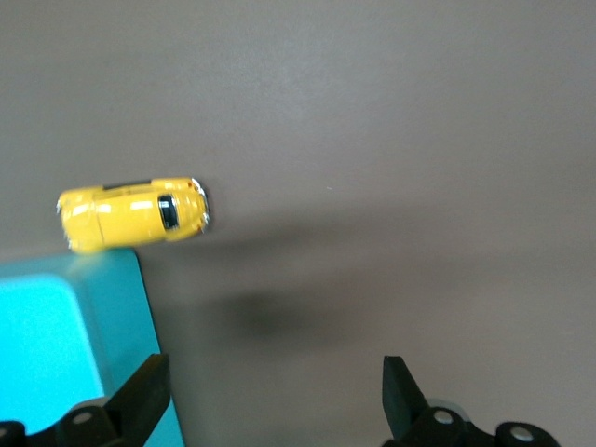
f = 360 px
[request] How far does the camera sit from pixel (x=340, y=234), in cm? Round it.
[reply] roughly 29 cm
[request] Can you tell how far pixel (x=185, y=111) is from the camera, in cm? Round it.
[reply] roughly 27 cm
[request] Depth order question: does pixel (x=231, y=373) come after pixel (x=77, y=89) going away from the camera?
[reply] yes
